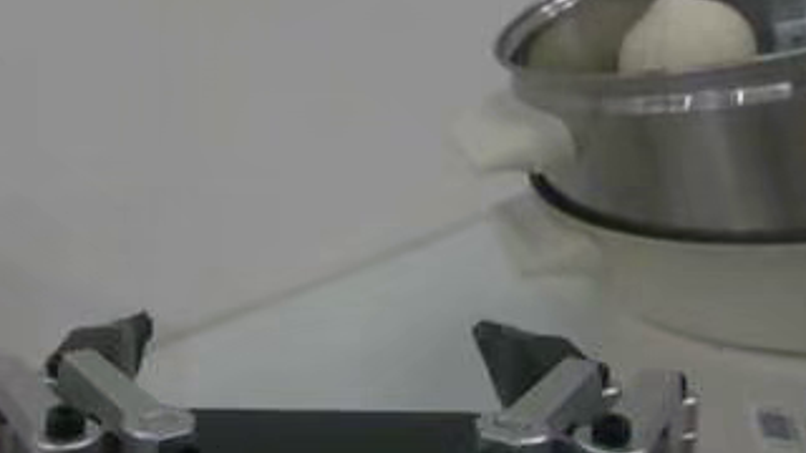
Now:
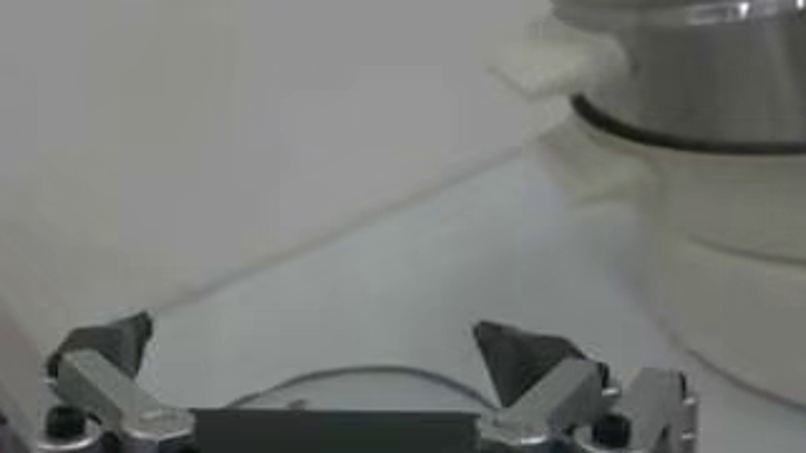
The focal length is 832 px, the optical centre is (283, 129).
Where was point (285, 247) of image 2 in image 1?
[261, 296]
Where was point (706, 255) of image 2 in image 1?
[649, 332]
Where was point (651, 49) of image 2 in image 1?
[597, 133]
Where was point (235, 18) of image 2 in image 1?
[221, 70]
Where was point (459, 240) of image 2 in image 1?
[429, 298]
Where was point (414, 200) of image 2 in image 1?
[390, 254]
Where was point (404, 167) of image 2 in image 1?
[381, 222]
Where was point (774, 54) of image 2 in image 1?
[715, 145]
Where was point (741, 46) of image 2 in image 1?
[684, 136]
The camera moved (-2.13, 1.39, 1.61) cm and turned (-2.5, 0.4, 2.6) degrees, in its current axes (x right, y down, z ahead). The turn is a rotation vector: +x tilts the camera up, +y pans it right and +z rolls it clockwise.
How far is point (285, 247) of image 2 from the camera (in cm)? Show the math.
In image 1: (261, 296)
Lens distortion: small
With the camera's turn undone = (261, 296) rotated by (2.5, -0.4, -2.6) degrees = (262, 260)
Parallax in x = 262 - 285 = -23 px
Pixels from centre = 262 - 283 = -21 px
Depth = (focal length · move right - pixels from centre · move ahead) / parallax = (832 · (-2.13) - (-21) · 1.61) / (-23) = (-1772.16 - (-33.81)) / (-23) = -1738.35 / (-23) = 75.6 cm
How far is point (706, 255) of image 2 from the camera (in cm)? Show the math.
In image 1: (649, 332)
Lens distortion: small
With the camera's turn undone = (649, 332) rotated by (2.5, -0.4, -2.6) degrees = (647, 277)
Parallax in x = 647 - 706 = -59 px
Pixels from centre = 647 - 283 = 364 px
Depth = (focal length · move right - pixels from centre · move ahead) / parallax = (832 · (-2.13) - 364 · 1.61) / (-59) = (-1772.16 - 586.04) / (-59) = -2358.2 / (-59) = 40.0 cm
